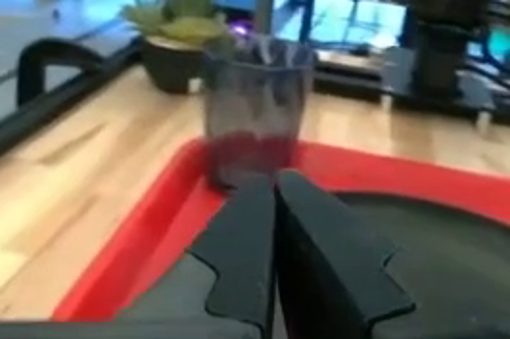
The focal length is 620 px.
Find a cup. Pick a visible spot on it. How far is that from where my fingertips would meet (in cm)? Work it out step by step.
Where the fingertips would meet: pixel (270, 199), depth: about 11.0 cm
Cup: pixel (259, 113), depth: about 44.3 cm
Ahead = object depth - fingertip depth = 44.3 - 11.0 = 33.3 cm
Right of the fingertips: about 2.3 cm
Down from the fingertips: about -0.3 cm
Straight-line distance = sqrt(ahead^2 + right^2 + down^2) = sqrt(33.3^2 + 2.3^2 + (-0.3)^2) = 33.4 cm
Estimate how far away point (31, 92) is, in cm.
67.8
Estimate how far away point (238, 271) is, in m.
0.069
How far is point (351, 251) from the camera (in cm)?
7.3
